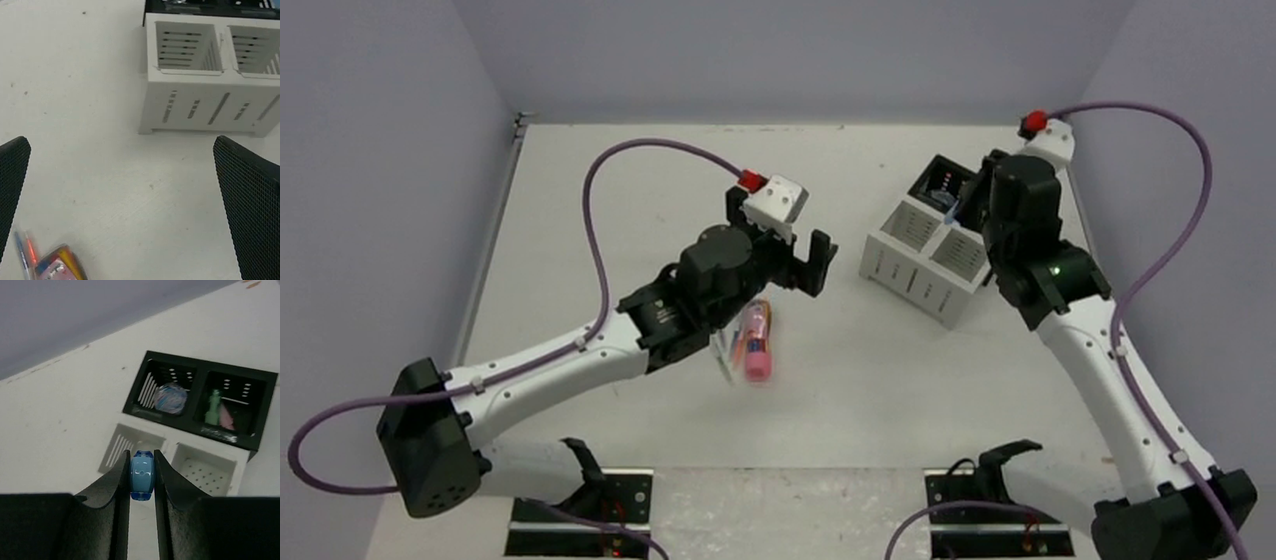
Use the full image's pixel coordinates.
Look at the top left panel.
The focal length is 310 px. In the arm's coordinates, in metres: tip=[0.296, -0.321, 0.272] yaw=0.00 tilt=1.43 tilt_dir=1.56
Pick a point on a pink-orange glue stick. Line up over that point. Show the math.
Pink-orange glue stick: pixel (63, 277)
Spot straight below the gripper: (115, 250)
Error right in the image ≈ -0.052 m
Error up in the image ≈ -0.032 m
Image right, in the arm's axes = (cos(yaw), sin(yaw)) = (cos(0.00), sin(0.00)) = (1.000, 0.000)
Image up, in the arm's axes = (-sin(yaw), cos(yaw)) = (0.000, 1.000)
Move = error right * image right + error up * image up = -0.052 * (1.000, 0.000) + (-0.032) * (0.000, 1.000) = (-0.052, -0.032) m
New position = tip + move = (0.296, -0.321) + (-0.052, -0.032) = (0.244, -0.353) m
Length of the move = sqrt((-0.052)^2 + (-0.032)^2) = 0.061 m
Already lined up (within 0.02 m)? 0.061 >= 0.02, so no
